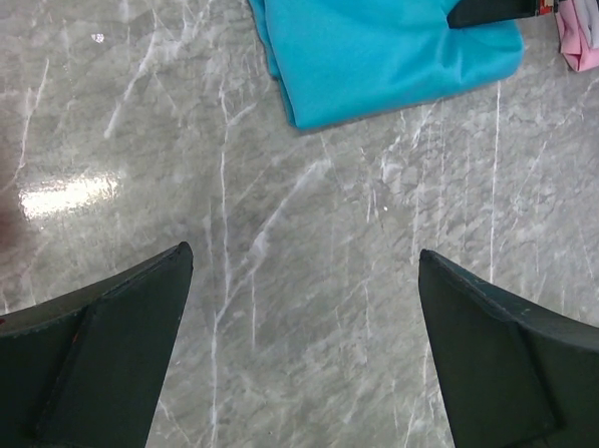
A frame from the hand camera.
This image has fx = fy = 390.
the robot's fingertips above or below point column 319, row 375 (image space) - Above
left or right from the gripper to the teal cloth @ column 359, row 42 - Right
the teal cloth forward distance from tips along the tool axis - 222 mm
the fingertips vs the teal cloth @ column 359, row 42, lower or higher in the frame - Lower
